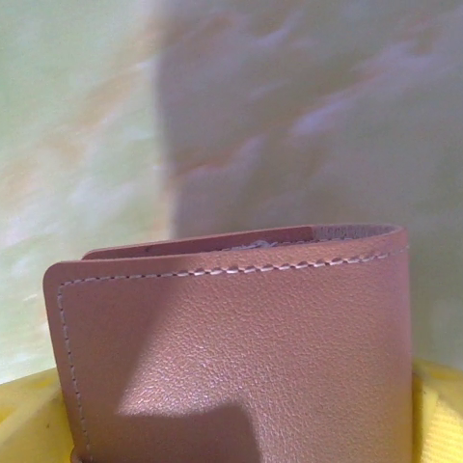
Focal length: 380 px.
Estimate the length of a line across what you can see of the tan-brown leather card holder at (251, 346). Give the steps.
Actual span ≈ 6.4 cm
Edge pixels: (53, 343), (409, 343)
Span in pixels = 409 − 53 = 356 px
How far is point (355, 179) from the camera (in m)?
0.10
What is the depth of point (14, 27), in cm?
10.4
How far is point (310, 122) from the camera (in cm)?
9.8
